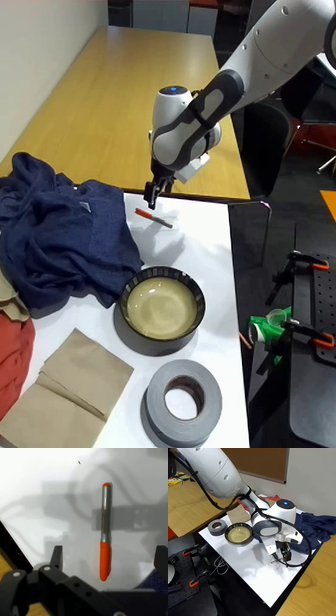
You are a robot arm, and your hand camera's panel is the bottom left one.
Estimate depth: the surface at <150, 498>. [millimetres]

223 millimetres

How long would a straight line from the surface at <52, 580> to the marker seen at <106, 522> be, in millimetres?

140 millimetres

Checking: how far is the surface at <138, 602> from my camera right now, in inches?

3.5 inches

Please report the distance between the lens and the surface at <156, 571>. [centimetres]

25.8 centimetres

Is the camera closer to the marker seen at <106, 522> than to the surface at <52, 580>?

No

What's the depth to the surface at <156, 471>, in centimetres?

21.0 centimetres

